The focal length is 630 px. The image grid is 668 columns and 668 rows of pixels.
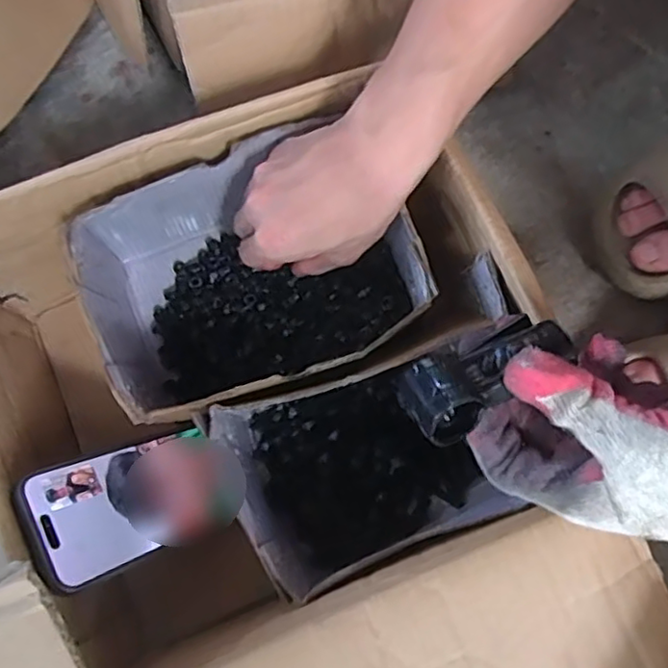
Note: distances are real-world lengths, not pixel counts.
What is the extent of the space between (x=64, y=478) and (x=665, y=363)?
403 millimetres

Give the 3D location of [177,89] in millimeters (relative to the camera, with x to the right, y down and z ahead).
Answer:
(-138, -216, 560)

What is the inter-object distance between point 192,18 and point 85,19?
20.9 cm

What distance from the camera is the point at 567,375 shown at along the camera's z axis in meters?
0.276

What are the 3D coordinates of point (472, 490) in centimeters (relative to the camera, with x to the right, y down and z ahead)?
(9.6, 10.8, 43.9)

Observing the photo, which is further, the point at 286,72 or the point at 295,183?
the point at 286,72

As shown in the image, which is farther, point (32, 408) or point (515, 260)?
point (32, 408)

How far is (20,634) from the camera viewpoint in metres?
0.296

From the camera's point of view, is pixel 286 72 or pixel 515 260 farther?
pixel 286 72

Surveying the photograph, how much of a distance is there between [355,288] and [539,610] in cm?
24.1

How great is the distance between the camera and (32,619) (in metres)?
0.298

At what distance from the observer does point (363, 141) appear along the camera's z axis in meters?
0.363

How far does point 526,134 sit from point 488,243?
0.706 feet

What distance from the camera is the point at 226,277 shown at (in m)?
0.481

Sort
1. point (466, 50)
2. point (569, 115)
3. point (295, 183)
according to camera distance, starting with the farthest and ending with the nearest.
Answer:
point (569, 115), point (295, 183), point (466, 50)

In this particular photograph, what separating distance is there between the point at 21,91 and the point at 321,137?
0.325m

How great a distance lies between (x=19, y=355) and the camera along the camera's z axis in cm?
44.3

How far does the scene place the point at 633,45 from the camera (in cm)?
56.6

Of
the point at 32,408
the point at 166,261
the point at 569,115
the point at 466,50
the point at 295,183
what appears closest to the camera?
the point at 466,50

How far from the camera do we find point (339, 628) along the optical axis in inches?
12.56

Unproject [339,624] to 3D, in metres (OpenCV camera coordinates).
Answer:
(0.003, 0.146, 0.320)

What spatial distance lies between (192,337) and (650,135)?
422 millimetres

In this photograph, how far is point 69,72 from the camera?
566mm
